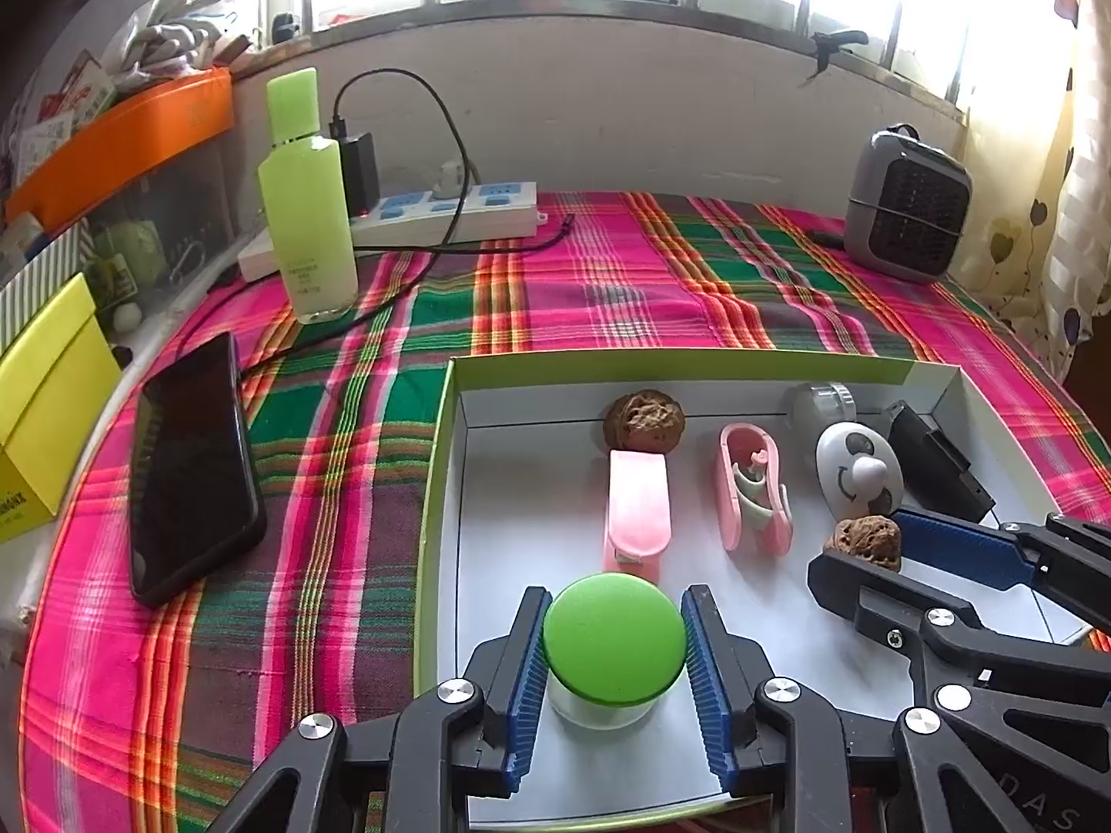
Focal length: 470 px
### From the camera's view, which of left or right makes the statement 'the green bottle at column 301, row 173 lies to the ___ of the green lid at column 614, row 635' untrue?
right

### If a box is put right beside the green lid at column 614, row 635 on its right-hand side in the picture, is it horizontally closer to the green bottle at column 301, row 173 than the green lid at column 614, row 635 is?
no

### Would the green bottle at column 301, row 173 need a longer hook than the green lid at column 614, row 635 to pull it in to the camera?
yes

